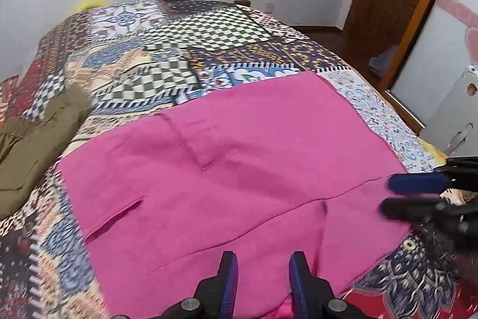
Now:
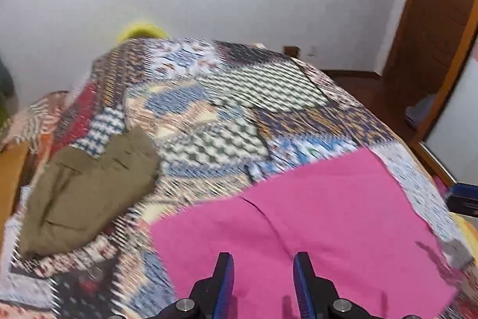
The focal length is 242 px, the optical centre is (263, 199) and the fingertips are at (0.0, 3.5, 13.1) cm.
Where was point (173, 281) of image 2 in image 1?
[75, 208]
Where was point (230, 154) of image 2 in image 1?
[158, 88]
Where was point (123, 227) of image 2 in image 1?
[49, 175]
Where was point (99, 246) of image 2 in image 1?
[31, 200]
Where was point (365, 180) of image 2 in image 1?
[308, 99]
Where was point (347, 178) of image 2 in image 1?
[286, 97]
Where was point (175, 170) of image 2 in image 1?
[98, 110]
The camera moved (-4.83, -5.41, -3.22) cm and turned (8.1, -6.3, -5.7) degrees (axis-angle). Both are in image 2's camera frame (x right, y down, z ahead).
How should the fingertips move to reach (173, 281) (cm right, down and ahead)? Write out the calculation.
Match in image 1: (75, 208)
Lens distortion: too large to triangulate
Estimated depth ≈ 17.7 cm
Right of the camera ≈ -7.3 cm
Down from the camera ≈ 6.6 cm
From the fingertips = (right, down, depth) - fingertips = (-7.3, 6.6, 17.7) - (0.0, 3.5, 13.1) = (-7.3, 3.1, 4.6) cm
Between the fingers? no
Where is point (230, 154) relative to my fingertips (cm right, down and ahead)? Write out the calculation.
Match in image 1: (158, 88)
Lens distortion: too large to triangulate
Estimated depth ≈ 33.6 cm
Right of the camera = (x - centre x) * depth / focal length = (230 - 263) * 33.6 / 242 = -4.6 cm
Down from the camera = (y - centre y) * depth / focal length = (154 - 199) * 33.6 / 242 = -6.2 cm
From the fingertips = (right, down, depth) - fingertips = (-4.6, -6.2, 33.6) - (0.0, 3.5, 13.1) = (-4.6, -9.7, 20.5) cm
Between the fingers? no
